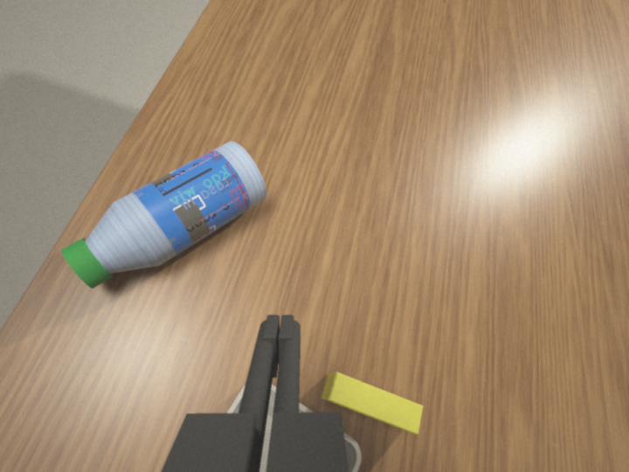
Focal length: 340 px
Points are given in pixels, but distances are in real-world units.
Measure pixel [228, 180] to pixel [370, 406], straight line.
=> 18 centimeters
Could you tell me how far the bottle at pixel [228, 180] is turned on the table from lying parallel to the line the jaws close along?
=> 41°
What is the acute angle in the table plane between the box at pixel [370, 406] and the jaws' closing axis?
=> 20°
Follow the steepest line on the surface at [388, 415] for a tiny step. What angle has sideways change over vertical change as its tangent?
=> 90°
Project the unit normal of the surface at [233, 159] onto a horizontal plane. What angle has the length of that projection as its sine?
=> 1°
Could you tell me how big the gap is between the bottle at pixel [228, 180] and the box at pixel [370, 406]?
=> 13 centimeters
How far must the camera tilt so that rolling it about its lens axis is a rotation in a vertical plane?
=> 65°
